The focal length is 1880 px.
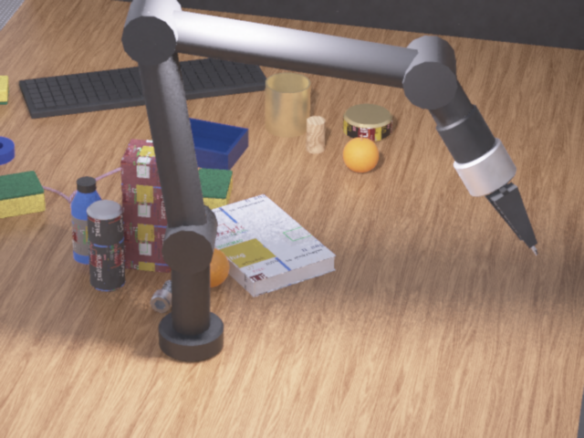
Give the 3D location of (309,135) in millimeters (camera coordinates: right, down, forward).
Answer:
(30, -141, 3174)

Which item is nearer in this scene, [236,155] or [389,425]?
[389,425]

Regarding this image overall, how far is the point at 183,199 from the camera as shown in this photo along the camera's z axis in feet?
8.355

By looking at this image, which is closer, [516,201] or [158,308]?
[516,201]

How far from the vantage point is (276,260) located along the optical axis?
9.347 feet

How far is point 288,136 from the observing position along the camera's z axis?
323.5cm

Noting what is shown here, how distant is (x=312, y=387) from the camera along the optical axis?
2620mm

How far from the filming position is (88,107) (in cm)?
329.4

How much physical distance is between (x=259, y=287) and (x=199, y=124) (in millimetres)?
491

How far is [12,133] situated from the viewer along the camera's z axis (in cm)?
323.0

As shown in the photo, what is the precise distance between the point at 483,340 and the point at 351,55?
0.513m

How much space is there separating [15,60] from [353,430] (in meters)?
1.244

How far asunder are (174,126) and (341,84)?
95.9 cm

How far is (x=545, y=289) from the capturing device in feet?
9.325

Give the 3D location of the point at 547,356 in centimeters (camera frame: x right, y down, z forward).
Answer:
(36.6, 19.7, 269.4)

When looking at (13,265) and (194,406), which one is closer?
(194,406)

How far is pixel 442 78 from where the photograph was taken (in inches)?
96.88

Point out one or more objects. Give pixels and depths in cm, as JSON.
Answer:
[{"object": "can", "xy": [106, 245], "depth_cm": 276.8}, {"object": "sponge", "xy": [215, 186], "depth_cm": 302.3}]
